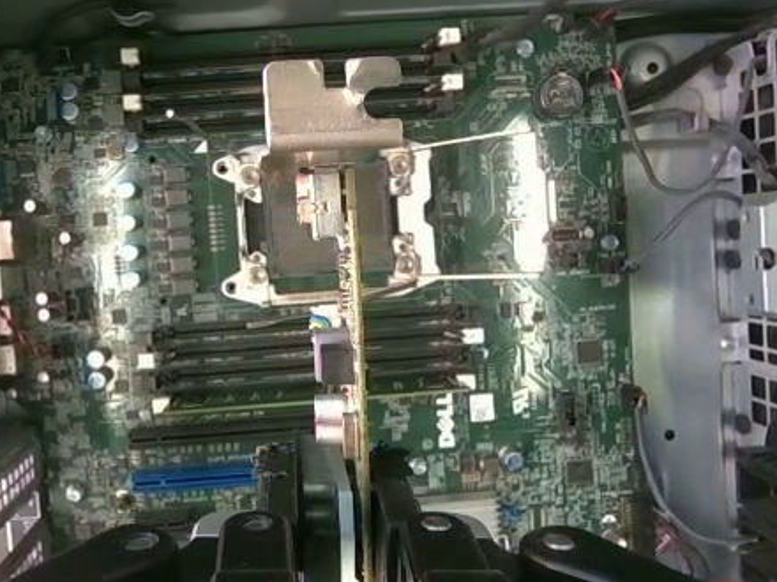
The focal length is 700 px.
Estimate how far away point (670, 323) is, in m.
0.347
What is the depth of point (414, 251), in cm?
32.3
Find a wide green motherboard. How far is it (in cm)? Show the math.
Location: (156, 378)
Opposite edges: (6, 298), (624, 275)
Size in the image = sqrt((624 - 6)^2 + (298 - 275)^2) = 618 px
Physical size: about 28.8 cm
Depth = focal length * physical size / size in the image = 700 * 28.8 / 618 = 32.6 cm
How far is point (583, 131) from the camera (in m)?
0.328
